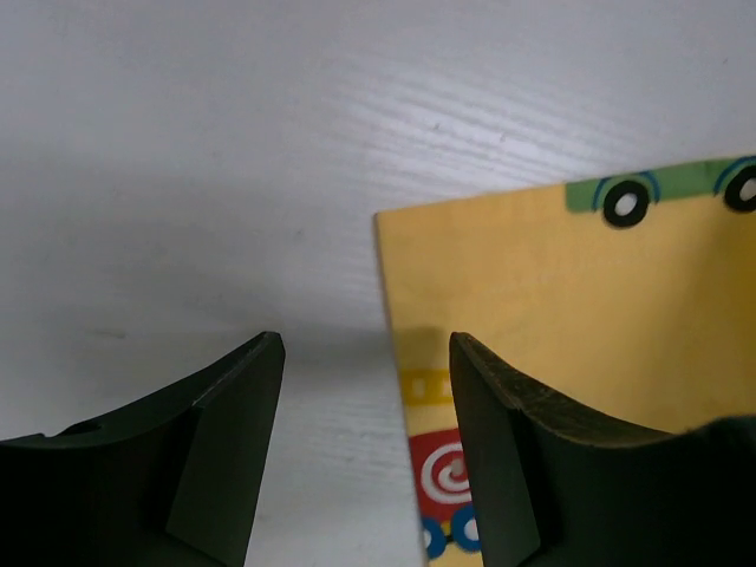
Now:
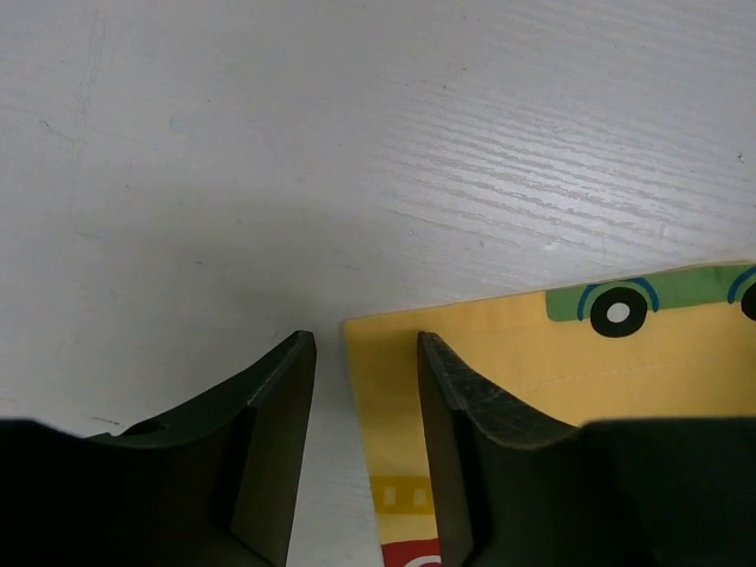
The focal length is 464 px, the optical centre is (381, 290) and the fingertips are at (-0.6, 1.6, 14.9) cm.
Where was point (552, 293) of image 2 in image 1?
[571, 186]
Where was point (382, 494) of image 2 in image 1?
[410, 387]
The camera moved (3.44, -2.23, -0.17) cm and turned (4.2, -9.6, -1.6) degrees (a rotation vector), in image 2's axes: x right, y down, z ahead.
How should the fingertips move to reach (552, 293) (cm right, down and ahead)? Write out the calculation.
In image 1: (571, 186)
Lens distortion: small
Corrected for the turn = (571, 186) rotated by (-4.2, 9.6, 1.6) degrees = (669, 221)
Disparity in x = 669 - 552 = 117 px
Pixels from centre = 669 - 381 = 288 px
Depth = (focal length * move right - pixels from centre * move ahead) / disparity = (464 * 3.44 - 288 * (-0.17)) / 117 = (1596.16 - (-48.96)) / 117 = 1645.12 / 117 = 14.1 cm
Right of the camera = (x - centre x) * depth / focal length = (552 - 381) * 14.1 / 464 = 5.2 cm
Down from the camera = (y - centre y) * depth / focal length = (293 - 290) * 14.1 / 464 = 0.1 cm
From the fingertips = (right, down, depth) - fingertips = (5.2, 0.1, 14.1) - (-0.6, 1.6, 14.9) = (5.8, -1.5, -0.8) cm
Is that point where the fingertips would close? no
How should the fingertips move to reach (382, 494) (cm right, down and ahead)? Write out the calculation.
In image 1: (410, 387)
Lens distortion: small
Corrected for the turn = (410, 387) rotated by (-4.2, 9.6, 1.6) degrees = (488, 428)
Disparity in x = 488 - 382 = 106 px
Pixels from centre = 488 - 381 = 107 px
Depth = (focal length * move right - pixels from centre * move ahead) / disparity = (464 * 3.44 - 107 * (-0.17)) / 106 = (1596.16 - (-18.19)) / 106 = 1614.35 / 106 = 15.2 cm
Right of the camera = (x - centre x) * depth / focal length = (382 - 381) * 15.2 / 464 = 0.0 cm
Down from the camera = (y - centre y) * depth / focal length = (494 - 290) * 15.2 / 464 = 6.7 cm
From the fingertips = (right, down, depth) - fingertips = (0.0, 6.7, 15.2) - (-0.6, 1.6, 14.9) = (0.6, 5.1, 0.3) cm
Is that point where the fingertips would close? no
